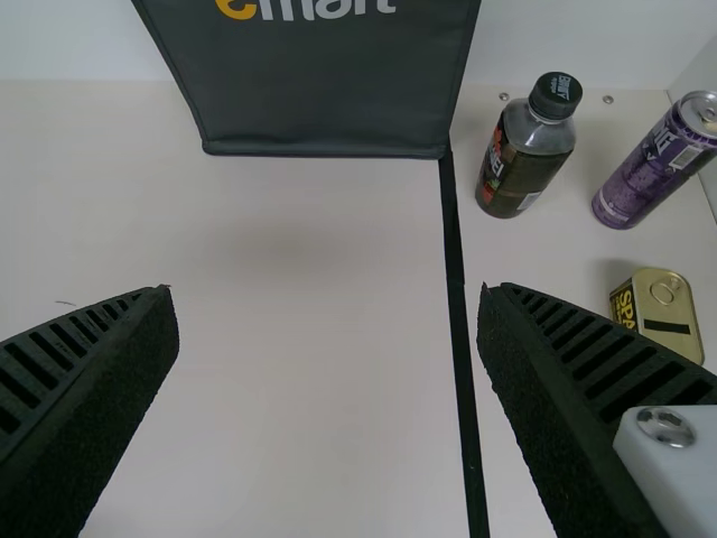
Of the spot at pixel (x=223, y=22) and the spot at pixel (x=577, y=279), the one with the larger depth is the spot at pixel (x=577, y=279).
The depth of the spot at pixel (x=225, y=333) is 44.8 cm.
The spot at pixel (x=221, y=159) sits 53.9 cm from the camera.
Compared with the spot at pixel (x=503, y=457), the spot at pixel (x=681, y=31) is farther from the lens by 12.1 cm.
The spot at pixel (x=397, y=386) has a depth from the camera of 42.9 cm.
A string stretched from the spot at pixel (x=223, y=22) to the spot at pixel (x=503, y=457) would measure 46.6 cm.
